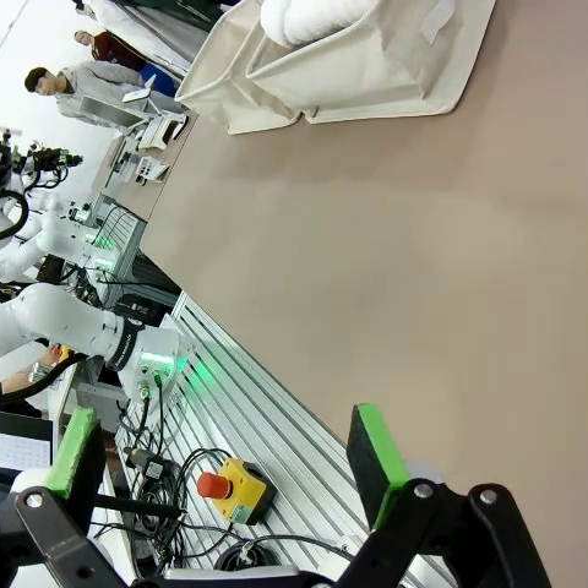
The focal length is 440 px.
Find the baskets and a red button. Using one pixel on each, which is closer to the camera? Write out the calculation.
Baskets: pixel (355, 66), depth: about 38.0 cm
Red button: pixel (210, 485), depth: about 60.0 cm
Comparison: 38.0 < 60.0
Answer: baskets
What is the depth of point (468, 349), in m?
0.293
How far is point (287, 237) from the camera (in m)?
0.552
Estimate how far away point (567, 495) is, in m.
0.192
